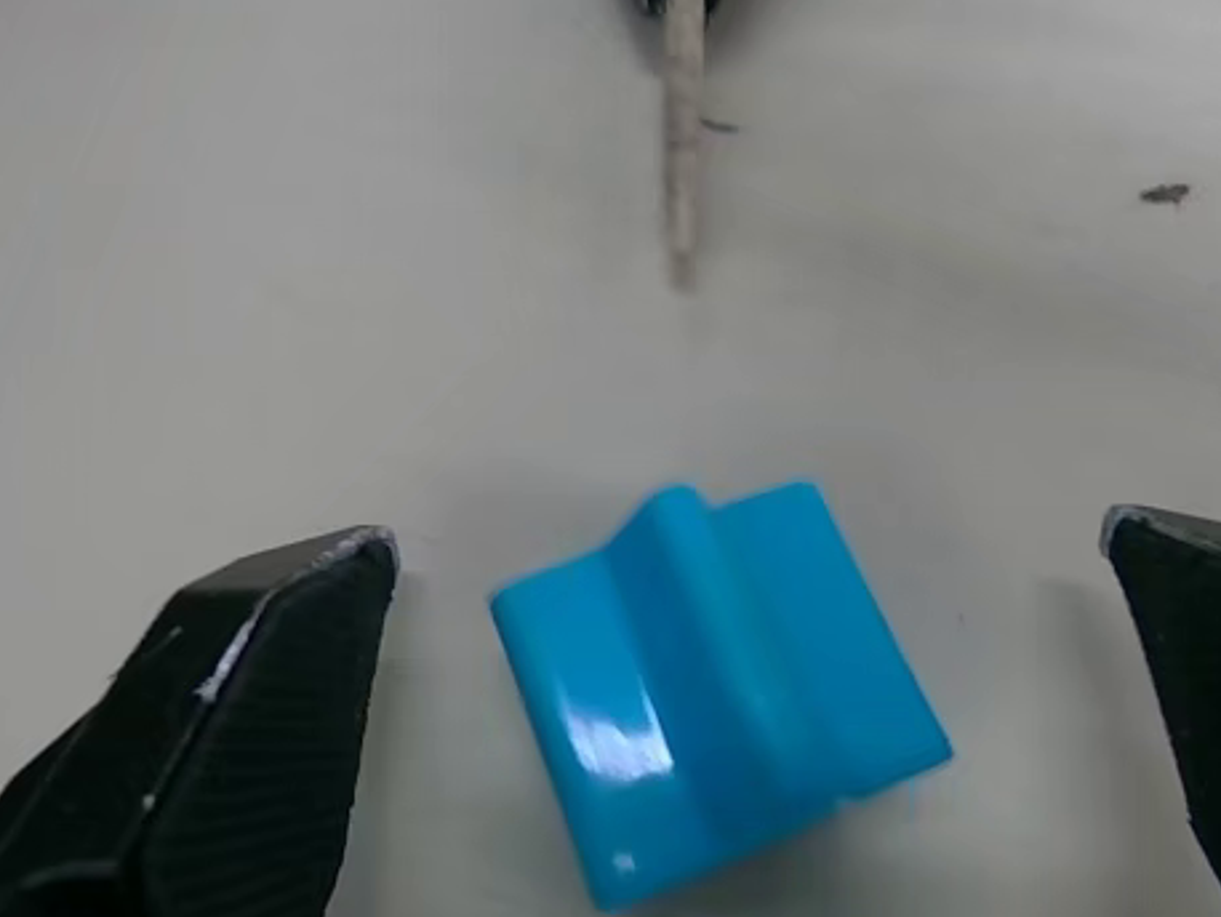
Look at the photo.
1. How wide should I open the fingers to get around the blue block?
To grasp the blue block, the gripper must open about 35mm.
